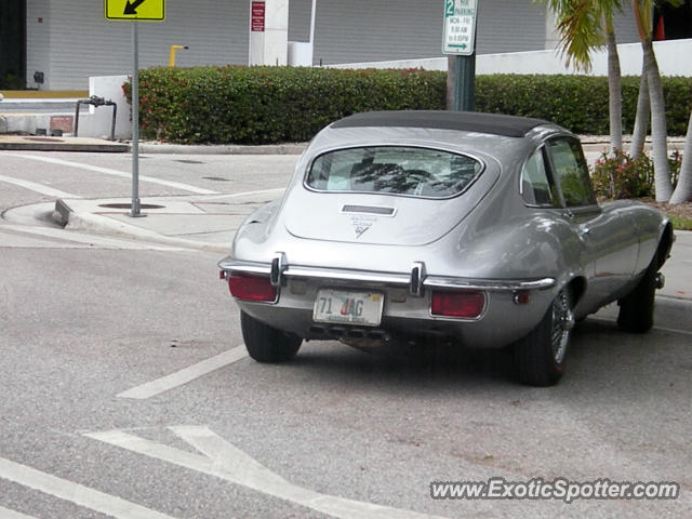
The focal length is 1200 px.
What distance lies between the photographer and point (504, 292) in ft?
21.0

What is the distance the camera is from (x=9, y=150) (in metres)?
20.8

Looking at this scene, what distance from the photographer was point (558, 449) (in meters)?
5.75

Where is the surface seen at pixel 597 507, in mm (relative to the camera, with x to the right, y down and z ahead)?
(1034, 1021, 4953)

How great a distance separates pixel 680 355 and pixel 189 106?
634 inches

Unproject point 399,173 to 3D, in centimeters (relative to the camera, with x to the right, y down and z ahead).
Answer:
(31, -50, 700)

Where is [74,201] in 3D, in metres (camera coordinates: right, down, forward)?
(-3.44, -0.73, 15.25)

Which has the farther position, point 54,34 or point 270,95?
point 54,34

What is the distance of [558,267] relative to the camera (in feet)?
22.3

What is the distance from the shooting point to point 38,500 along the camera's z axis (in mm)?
4824

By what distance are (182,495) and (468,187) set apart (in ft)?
8.94

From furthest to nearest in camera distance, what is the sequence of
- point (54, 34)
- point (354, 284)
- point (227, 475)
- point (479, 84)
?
point (54, 34) > point (479, 84) > point (354, 284) > point (227, 475)

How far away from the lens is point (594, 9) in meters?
15.4

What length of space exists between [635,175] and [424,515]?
488 inches

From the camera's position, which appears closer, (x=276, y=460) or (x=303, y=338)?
(x=276, y=460)

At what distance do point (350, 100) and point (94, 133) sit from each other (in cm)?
533

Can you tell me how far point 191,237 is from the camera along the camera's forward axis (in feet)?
42.4

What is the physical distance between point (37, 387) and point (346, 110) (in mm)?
19159

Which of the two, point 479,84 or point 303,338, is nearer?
point 303,338

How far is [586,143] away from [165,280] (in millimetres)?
17468

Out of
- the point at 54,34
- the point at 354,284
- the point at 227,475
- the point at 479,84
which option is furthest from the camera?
the point at 54,34

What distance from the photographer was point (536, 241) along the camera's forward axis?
671cm

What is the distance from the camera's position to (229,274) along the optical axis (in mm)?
6902
